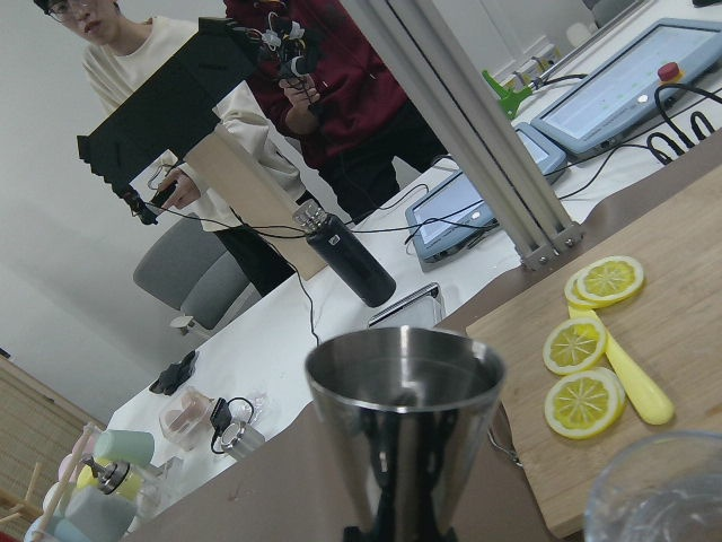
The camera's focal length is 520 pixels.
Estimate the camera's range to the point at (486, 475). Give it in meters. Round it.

0.44 m

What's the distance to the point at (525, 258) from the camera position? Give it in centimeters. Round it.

58 cm

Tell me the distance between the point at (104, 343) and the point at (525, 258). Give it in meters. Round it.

2.64 m

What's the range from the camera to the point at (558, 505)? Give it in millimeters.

370 mm

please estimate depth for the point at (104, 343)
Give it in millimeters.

2706 mm

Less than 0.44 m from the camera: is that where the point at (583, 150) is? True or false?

False

